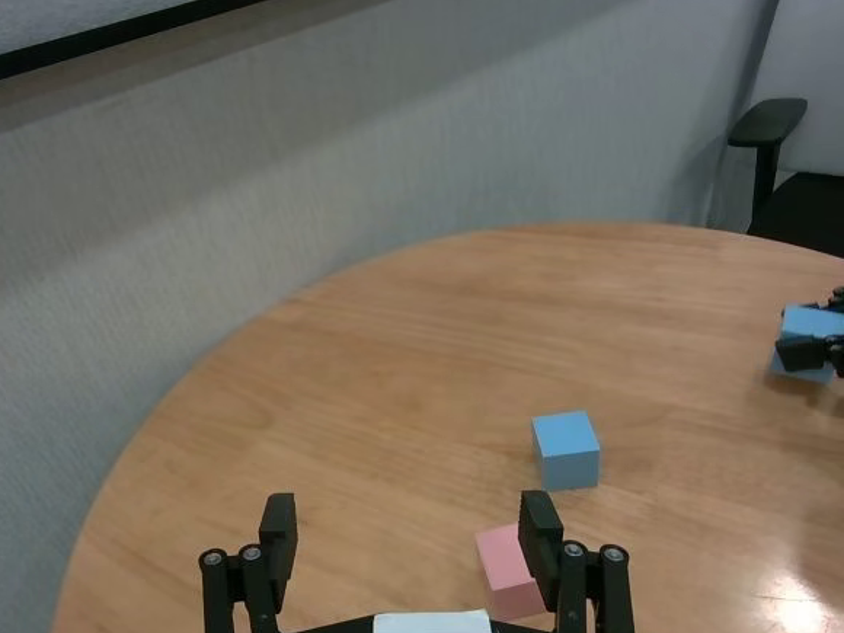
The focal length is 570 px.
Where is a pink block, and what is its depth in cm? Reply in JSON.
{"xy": [507, 571], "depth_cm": 25.2}
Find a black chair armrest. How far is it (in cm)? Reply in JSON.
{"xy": [767, 121], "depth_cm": 100.8}
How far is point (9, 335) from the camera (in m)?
0.38
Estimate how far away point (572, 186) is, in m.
0.83
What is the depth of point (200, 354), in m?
0.49
